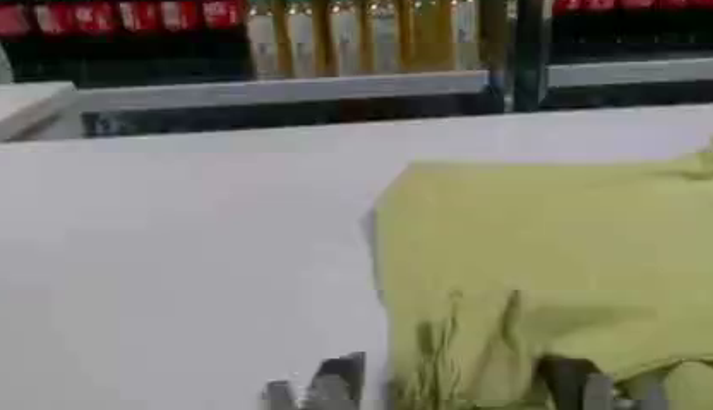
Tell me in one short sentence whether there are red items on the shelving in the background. Yes, there are red items on the shelving.
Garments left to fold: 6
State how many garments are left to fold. 6 garments
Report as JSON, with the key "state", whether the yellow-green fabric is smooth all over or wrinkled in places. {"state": "wrinkled in places"}
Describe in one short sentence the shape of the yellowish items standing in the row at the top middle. They are tall and upright, like bottles.
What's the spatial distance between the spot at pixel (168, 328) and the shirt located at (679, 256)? Just about 282 millimetres.
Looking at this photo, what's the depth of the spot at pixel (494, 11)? Roughly 967 millimetres from the viewpoint.
